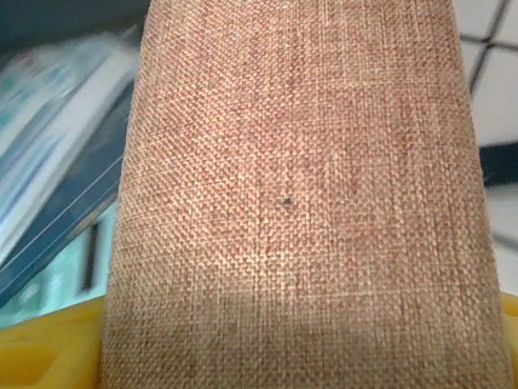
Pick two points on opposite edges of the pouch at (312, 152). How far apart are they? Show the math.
Actual size ≈ 5.5 cm
Opposite edges: (126, 152), (477, 152)
Size in pixels = 477 - 126 = 351 px
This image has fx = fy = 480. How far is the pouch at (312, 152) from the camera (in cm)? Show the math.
Depth = focal length * actual size / size in pixels = 480 * 5.5 / 351 = 7.5 cm
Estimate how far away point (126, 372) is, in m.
0.062
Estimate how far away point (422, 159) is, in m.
0.067
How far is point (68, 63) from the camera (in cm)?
22.7
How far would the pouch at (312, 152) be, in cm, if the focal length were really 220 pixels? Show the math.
Depth = focal length * actual size / size in pixels = 220 * 5.5 / 351 = 3.4 cm
